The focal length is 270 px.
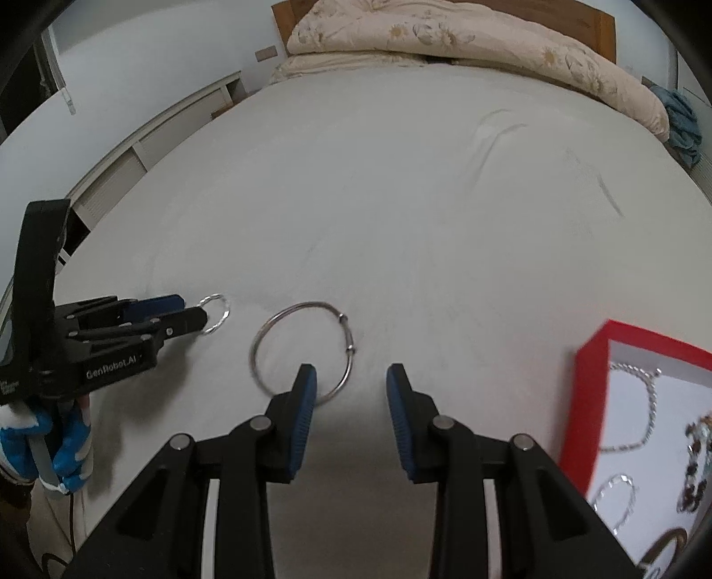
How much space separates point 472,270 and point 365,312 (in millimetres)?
76

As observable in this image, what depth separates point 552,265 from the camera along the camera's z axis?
15.7 cm

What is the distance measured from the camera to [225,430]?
0.136 metres

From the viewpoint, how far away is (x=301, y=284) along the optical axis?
0.188 metres

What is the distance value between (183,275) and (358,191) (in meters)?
0.184

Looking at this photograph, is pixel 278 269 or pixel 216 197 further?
pixel 216 197

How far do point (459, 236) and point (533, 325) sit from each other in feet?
0.275

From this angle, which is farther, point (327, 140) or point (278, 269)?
point (327, 140)

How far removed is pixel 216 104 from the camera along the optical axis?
1.217 metres

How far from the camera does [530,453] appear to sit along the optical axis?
0.192 feet

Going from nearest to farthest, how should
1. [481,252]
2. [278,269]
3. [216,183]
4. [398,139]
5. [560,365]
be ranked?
[560,365], [481,252], [278,269], [398,139], [216,183]

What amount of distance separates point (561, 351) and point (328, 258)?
169 mm

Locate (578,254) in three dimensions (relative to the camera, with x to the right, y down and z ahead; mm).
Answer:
(175, -35, 157)

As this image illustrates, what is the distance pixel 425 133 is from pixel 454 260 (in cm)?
22.6

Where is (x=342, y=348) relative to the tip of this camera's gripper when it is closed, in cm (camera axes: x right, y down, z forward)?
(-0.7, -0.9, 2.6)

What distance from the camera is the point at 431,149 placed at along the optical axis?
26.9 centimetres

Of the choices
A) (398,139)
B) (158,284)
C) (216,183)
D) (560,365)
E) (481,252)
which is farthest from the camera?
(216,183)

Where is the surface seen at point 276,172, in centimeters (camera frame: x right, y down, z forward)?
(-9.3, -15.5, 29.9)

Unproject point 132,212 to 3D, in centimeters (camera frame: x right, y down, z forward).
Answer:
(-43.4, -17.3, 39.1)

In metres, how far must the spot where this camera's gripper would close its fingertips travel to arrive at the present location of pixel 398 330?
0.040

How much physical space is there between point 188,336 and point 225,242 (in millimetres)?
98

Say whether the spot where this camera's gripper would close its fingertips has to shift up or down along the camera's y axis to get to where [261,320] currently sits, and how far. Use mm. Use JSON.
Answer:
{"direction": "up", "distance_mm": 23}

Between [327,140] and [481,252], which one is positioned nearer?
[481,252]

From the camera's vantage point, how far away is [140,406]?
6.01 inches

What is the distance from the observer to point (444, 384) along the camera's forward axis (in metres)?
0.132

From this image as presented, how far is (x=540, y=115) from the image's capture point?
325 millimetres

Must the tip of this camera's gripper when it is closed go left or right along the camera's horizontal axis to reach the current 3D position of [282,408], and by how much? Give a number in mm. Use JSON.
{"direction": "left", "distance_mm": 26}
